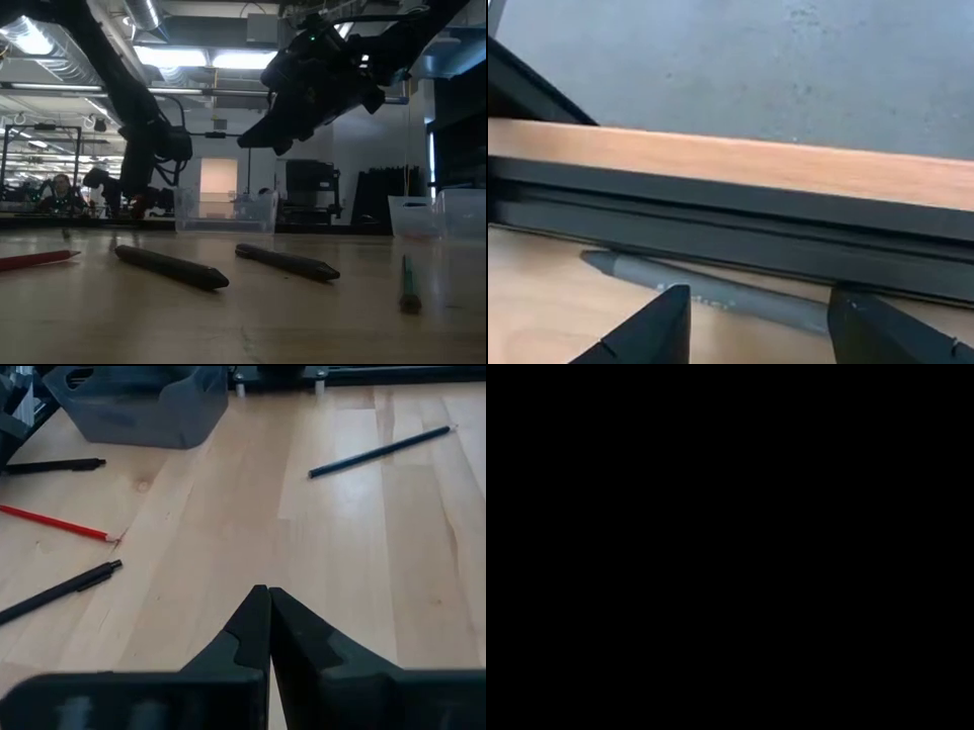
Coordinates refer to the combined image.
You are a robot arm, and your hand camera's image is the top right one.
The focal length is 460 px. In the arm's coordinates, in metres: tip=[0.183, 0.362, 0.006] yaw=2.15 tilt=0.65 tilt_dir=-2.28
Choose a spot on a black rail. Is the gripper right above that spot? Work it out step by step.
Black rail: at (826, 234)
Where the gripper would land: (765, 314)
Error right in the picture ≈ 0.017 m
Error up in the picture ≈ 0.017 m
Picture right, in the arm's axes = (cos(yaw), sin(yaw)) = (cos(2.15), sin(2.15)) = (-0.547, 0.837)
Picture up, in the arm's axes = (-sin(yaw), cos(yaw)) = (-0.837, -0.547)
Move = error right × picture right + error up × picture up = 0.017 × (-0.547, 0.837) + 0.017 × (-0.837, -0.547) = (-0.024, 0.005) m
Goal = tip + move = (0.183, 0.362) + (-0.024, 0.005) = (0.159, 0.367) m
Length of the move = √((-0.024)² + 0.005²) = 0.025 m
Lined up (within 0.02 m)? 0.025 ≥ 0.02, so no
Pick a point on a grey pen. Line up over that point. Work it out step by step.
Grey pen: at (728, 297)
Where the gripper would land: (765, 314)
Error right in the picture ≈ -0.010 m
Error up in the picture ≈ 0.004 m
Picture right, in the arm's axes = (cos(yaw), sin(yaw)) = (cos(2.15), sin(2.15)) = (-0.547, 0.837)
Picture up, in the arm's axes = (-sin(yaw), cos(yaw)) = (-0.837, -0.547)
Move = error right × picture right + error up × picture up = -0.010 × (-0.547, 0.837) + 0.004 × (-0.837, -0.547) = (0.002, -0.011) m
Goal = tip + move = (0.183, 0.362) + (0.002, -0.011) = (0.185, 0.351) m
Length of the move = √(0.002² + (-0.011)²) = 0.011 m
Lined up before moving (within 0.02 m)? 0.011 < 0.02, so yes
